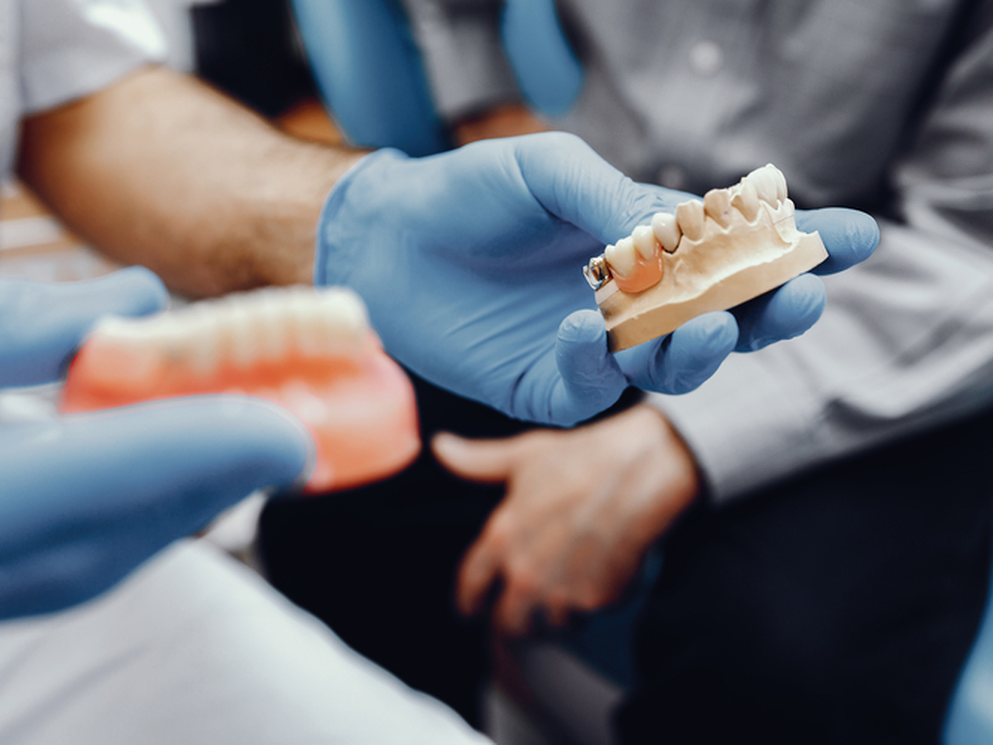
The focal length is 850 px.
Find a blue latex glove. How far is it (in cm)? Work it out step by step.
Location: (521, 276)
Opposite edges: (319, 240), (811, 321)
Span in pixels = sqrt((811 - 319)^2 + (321 - 240)^2) = 499 px
Actual span: about 15.5 cm
Distance = focal length * actual span / span in pixels = 850 * 15.5 / 499 = 26.4 cm
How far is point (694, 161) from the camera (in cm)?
36.4
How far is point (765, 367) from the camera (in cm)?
35.2
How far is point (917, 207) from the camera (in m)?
0.35
